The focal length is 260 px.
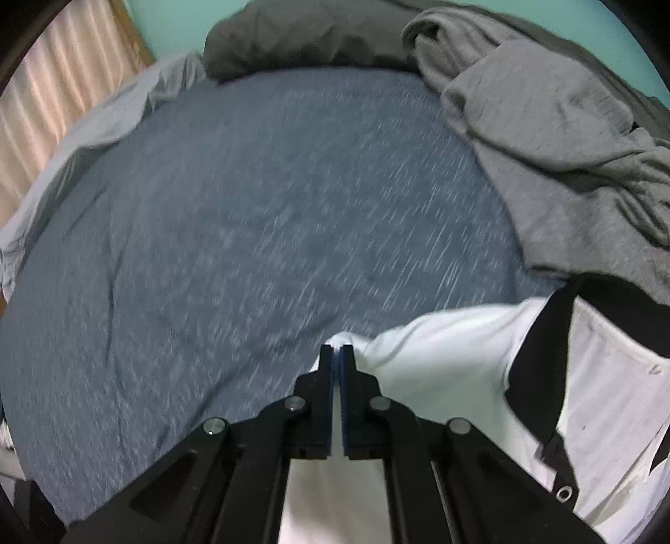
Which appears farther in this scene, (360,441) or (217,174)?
(217,174)

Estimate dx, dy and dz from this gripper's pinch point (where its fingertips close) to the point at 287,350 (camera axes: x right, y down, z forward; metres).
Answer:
(-0.029, 0.000, 0.018)

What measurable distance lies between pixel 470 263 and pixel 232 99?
50.9 centimetres

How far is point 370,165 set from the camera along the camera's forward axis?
0.21 m

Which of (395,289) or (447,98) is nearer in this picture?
(395,289)

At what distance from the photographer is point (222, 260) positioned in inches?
7.30

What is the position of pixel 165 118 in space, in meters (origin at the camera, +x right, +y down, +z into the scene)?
(-0.430, -0.427, 0.439)

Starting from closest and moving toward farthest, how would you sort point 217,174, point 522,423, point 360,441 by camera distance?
point 360,441 < point 522,423 < point 217,174

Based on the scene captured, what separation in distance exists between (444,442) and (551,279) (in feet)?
0.54

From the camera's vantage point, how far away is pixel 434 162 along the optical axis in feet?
0.69

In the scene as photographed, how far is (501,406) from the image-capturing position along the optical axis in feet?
0.37

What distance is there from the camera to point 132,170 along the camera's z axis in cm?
32.9

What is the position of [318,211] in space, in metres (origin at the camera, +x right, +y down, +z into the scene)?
(-0.014, -0.059, 0.194)

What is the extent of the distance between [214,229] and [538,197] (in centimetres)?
28.6

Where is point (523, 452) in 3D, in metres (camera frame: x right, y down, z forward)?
(0.105, 0.092, 0.093)

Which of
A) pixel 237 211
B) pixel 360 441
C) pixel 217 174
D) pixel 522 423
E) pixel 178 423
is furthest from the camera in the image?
pixel 217 174

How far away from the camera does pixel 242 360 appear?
14.7cm

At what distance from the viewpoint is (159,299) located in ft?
0.58

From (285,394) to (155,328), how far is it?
0.12 m

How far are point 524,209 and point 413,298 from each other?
0.449 ft

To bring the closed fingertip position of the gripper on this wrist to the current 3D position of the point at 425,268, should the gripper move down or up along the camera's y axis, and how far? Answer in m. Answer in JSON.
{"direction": "up", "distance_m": 0.049}

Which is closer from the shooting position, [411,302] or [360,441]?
[360,441]

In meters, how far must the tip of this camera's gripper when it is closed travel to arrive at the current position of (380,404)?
0.05

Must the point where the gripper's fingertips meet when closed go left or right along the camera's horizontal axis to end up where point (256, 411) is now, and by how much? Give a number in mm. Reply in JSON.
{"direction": "left", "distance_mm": 46}

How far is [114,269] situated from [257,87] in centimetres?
43.1

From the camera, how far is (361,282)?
0.16 meters

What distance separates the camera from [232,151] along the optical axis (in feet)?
0.88
